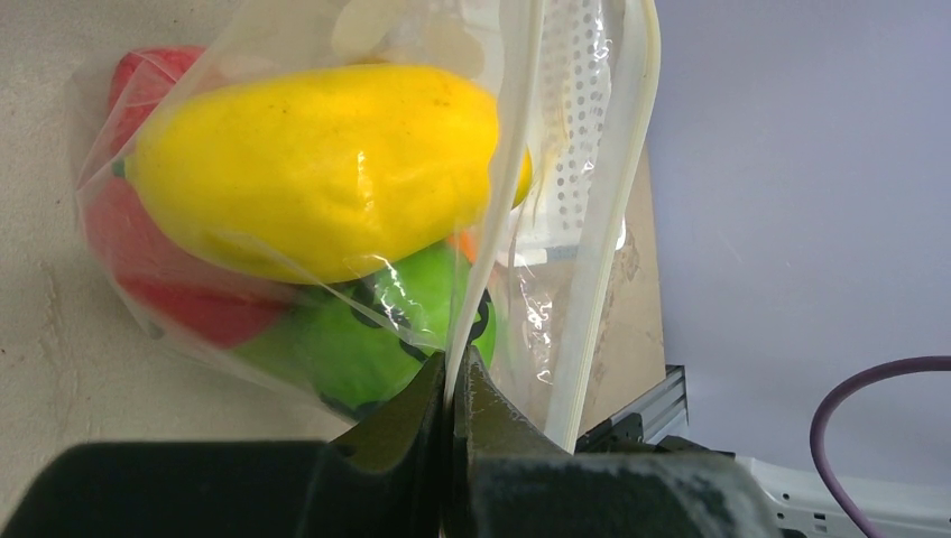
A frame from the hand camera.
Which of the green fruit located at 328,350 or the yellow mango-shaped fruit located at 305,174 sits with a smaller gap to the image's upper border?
The yellow mango-shaped fruit

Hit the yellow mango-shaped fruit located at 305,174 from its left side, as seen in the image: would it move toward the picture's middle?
Yes

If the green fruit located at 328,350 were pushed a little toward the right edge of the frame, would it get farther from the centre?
No

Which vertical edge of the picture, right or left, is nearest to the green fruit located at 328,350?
Left

